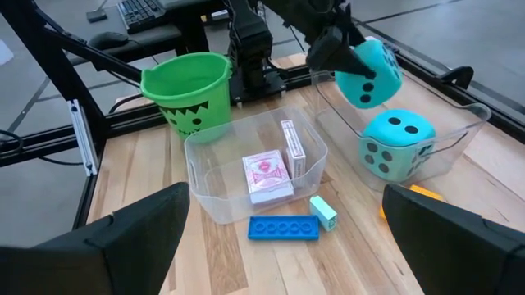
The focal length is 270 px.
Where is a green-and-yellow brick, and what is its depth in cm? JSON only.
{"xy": [321, 210], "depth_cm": 36.4}
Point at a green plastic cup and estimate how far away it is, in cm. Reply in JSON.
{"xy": [184, 84], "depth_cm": 56.5}
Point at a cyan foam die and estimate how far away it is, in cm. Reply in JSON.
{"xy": [367, 91], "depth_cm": 43.7}
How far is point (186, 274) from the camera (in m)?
0.35
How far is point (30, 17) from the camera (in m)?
0.42
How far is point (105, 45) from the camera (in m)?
0.83
